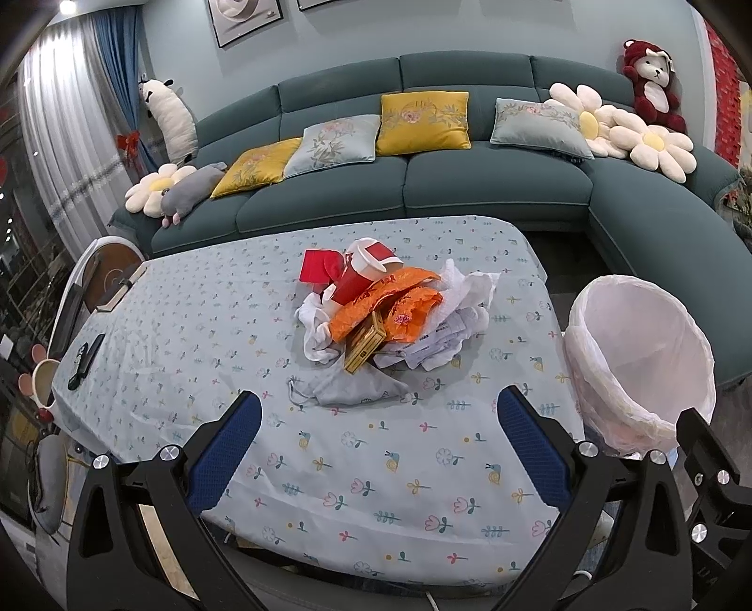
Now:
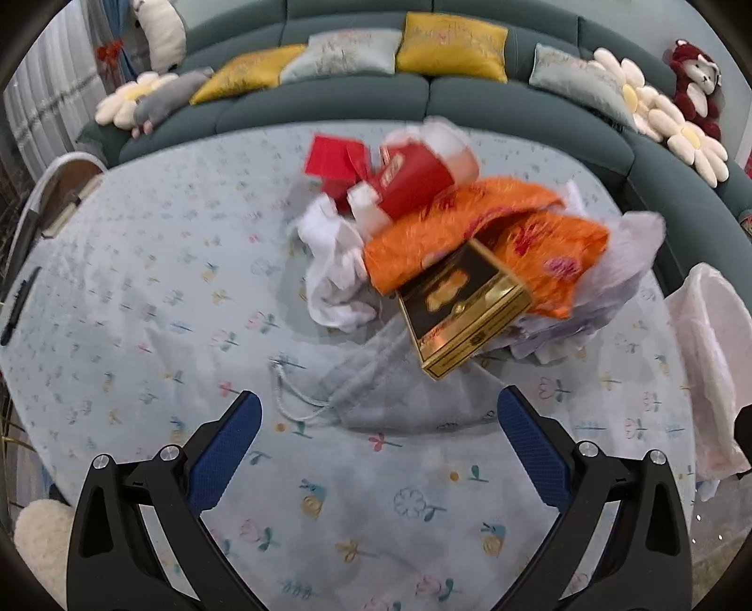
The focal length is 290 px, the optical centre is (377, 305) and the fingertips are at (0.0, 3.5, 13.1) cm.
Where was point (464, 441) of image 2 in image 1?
[377, 409]
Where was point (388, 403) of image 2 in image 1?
[338, 391]
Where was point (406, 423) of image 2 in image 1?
[346, 399]
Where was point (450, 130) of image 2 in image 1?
[360, 256]
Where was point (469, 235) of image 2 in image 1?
[371, 309]
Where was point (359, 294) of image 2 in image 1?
[331, 345]
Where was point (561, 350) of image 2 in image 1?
[435, 361]
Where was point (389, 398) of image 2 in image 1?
[339, 389]
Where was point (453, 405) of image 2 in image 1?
[368, 389]
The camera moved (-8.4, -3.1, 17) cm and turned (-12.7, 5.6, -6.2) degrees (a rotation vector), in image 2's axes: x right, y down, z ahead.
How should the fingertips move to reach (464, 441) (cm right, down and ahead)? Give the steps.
Same point in image 1: (377, 409)
Lens distortion: too large to triangulate
Estimated depth ≈ 13.9 cm
Right of the camera ≈ 4.7 cm
Down from the camera ≈ 7.3 cm
From the fingertips = (right, down, depth) - fingertips = (4.7, 7.3, 13.9) - (0.0, 3.5, 13.1) = (4.7, 3.8, 0.8) cm
Would the fingertips close on that exact spot? no
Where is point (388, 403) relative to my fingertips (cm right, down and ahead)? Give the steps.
Same point in image 1: (338, 391)
Lens distortion: small
Corrected for the turn = (338, 391) rotated by (12.7, -5.6, 6.2) degrees = (305, 319)
Parallax in y = 319 - 403 = -84 px
Pixels from centre = 319 - 305 = 14 px
Depth = (focal length · move down - pixels from centre · move ahead) / parallax = (290 · (-3.1) - 14 · 17) / (-84) = (-899 - 238) / (-84) = -1137 / (-84) = 13.5 cm
Right of the camera ≈ 0.5 cm
Down from the camera ≈ 4.8 cm
From the fingertips = (right, down, depth) - fingertips = (0.5, 4.8, 13.5) - (0.0, 3.5, 13.1) = (0.5, 1.3, 0.4) cm
Would the fingertips close on that exact spot? maybe
